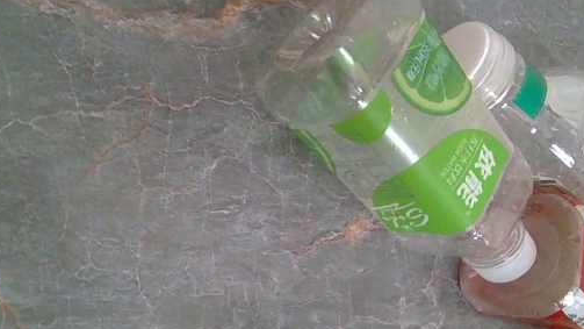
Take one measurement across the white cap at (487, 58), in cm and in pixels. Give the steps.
Actual span ≈ 3.7 cm
Endpoints: (464, 22), (507, 89)
Apparent span = √((507 - 464)² + (89 - 22)²) = 80 px
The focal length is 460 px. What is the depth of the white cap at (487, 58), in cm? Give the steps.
Depth = focal length × actual span / apparent span = 460 × 3.7 / 80 = 21.3 cm
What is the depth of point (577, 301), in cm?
21.3
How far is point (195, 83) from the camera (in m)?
0.18
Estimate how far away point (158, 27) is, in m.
0.17
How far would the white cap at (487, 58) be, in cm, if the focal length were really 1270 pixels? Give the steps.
Depth = focal length × actual span / apparent span = 1270 × 3.7 / 80 = 58.7 cm
